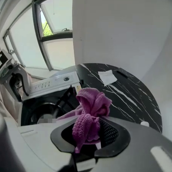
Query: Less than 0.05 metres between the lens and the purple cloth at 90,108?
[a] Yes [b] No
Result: [b]
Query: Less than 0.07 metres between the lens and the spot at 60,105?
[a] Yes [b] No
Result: [b]
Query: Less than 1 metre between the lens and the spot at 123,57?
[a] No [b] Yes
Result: [b]
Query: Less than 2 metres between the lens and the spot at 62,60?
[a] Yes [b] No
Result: [a]
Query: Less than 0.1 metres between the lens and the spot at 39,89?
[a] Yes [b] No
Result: [b]
